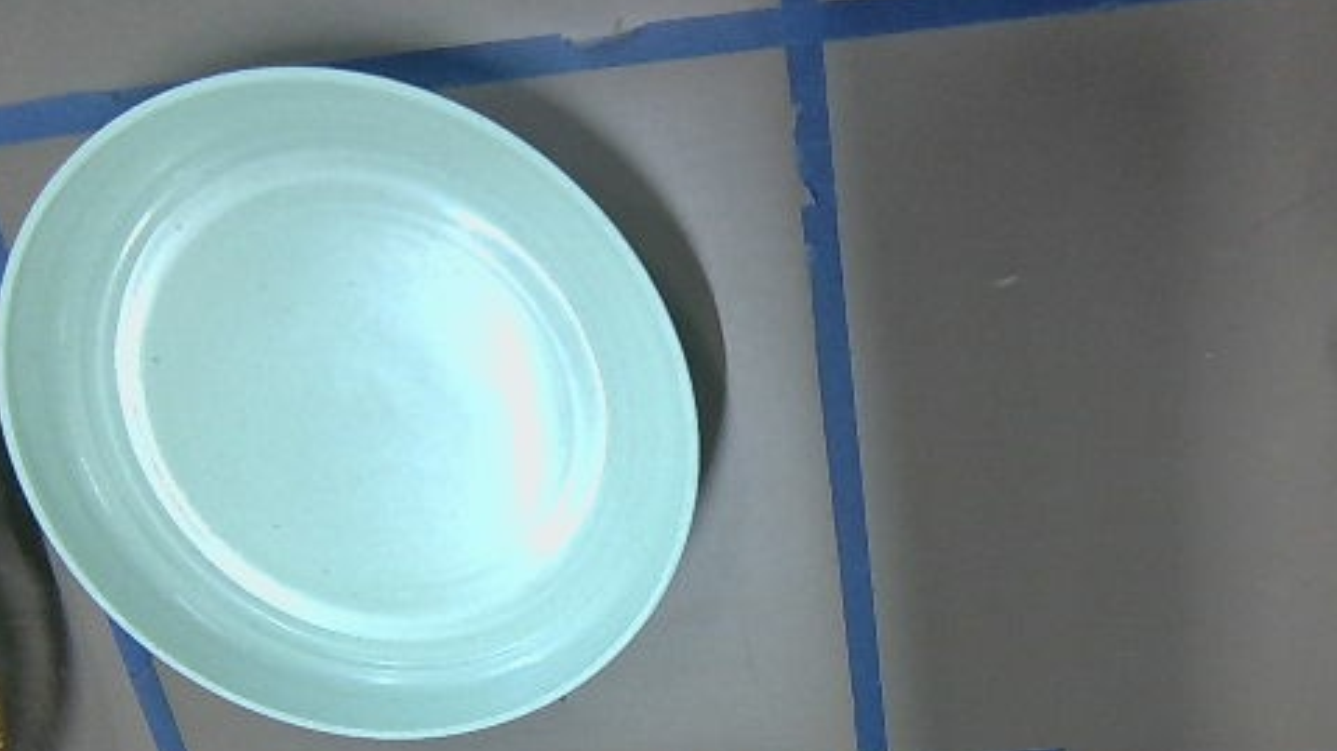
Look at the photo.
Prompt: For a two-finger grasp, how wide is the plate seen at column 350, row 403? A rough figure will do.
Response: Approximately 20 centimetres.

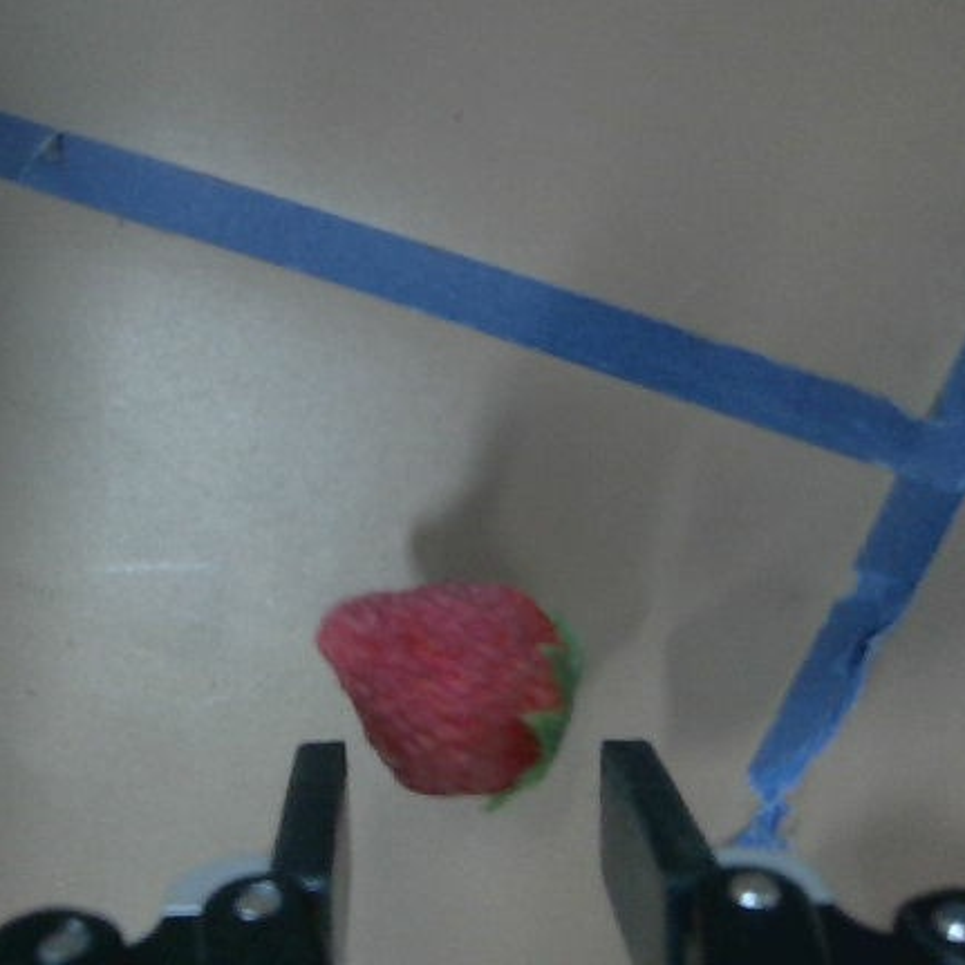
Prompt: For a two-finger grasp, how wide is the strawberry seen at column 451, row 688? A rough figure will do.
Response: Approximately 3 centimetres.

